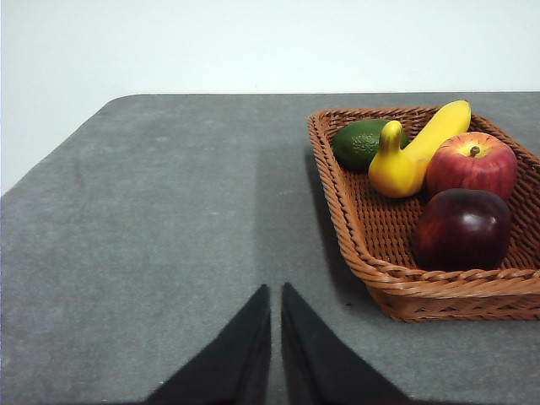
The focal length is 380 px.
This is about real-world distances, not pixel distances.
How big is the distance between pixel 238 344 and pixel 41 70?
76.5 centimetres

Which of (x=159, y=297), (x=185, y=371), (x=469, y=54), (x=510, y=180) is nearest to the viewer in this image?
(x=185, y=371)

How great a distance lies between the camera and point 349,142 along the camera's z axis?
40.3 cm

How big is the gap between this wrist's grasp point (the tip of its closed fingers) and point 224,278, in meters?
0.18

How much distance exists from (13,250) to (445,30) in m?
0.70

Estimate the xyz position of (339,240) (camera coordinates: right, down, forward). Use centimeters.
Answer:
(4.1, 2.4, 24.6)

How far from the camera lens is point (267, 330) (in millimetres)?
104

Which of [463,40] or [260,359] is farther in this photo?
[463,40]

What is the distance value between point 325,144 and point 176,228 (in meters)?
0.16

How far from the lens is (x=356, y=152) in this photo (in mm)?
402

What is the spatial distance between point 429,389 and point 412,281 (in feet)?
0.22

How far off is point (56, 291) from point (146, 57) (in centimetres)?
50.4

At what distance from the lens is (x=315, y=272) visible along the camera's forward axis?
1.005 ft

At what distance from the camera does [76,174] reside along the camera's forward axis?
0.45 meters

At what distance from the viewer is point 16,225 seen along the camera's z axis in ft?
1.18

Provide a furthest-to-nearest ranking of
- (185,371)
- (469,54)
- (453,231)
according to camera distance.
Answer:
(469,54), (453,231), (185,371)

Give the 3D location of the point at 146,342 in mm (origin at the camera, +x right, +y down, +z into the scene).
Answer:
(-85, 91, 251)

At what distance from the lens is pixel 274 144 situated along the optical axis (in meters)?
0.52

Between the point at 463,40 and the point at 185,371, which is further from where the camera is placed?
the point at 463,40

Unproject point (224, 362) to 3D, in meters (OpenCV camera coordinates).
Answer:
(-0.011, 0.033, 0.078)

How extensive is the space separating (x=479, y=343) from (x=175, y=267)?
0.23 m

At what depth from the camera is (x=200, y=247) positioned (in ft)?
1.09

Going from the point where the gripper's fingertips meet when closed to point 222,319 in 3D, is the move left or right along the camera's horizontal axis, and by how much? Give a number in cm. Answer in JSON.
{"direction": "left", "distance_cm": 3.8}

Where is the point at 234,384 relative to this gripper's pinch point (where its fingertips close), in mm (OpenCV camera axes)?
(-9, 4, -52)

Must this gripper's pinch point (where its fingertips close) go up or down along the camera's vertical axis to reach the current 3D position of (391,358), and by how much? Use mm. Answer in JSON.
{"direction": "down", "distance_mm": 67}

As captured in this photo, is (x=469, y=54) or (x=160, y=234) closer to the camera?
(x=160, y=234)

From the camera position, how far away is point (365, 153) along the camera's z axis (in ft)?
1.31
